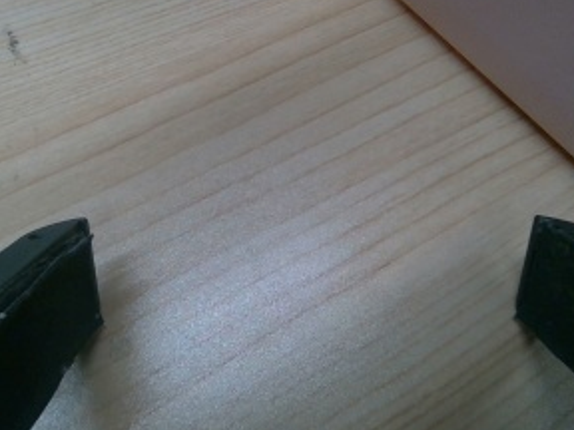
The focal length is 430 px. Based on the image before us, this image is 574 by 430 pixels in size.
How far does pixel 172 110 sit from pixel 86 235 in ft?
0.193

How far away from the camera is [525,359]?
0.347 ft

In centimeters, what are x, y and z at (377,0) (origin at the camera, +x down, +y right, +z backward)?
(-7.5, 3.2, -15.2)

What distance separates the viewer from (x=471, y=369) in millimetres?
104

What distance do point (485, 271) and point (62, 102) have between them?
127mm

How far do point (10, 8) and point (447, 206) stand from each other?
15.3 centimetres

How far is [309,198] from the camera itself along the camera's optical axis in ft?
0.389

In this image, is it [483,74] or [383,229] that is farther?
[483,74]

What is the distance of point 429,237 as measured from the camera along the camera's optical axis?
11.7cm

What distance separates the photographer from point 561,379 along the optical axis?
0.104 meters

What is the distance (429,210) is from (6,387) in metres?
0.103

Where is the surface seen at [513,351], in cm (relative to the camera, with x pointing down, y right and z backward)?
(3.3, 5.4, -10.6)

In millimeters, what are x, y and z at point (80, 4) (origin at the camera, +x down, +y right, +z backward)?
(-71, -70, -141)

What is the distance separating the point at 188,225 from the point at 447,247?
68 mm

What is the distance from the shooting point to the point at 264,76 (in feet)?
0.440

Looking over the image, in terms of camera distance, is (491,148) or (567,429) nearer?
(567,429)

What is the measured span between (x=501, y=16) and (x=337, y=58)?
0.047m

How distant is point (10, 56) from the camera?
0.130 metres

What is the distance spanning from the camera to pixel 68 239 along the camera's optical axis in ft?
0.246

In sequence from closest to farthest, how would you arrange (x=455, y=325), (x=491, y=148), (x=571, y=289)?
(x=571, y=289)
(x=455, y=325)
(x=491, y=148)

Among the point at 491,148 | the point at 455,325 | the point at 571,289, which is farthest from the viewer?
the point at 491,148

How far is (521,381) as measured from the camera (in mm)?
103

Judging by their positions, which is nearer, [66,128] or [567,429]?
[567,429]
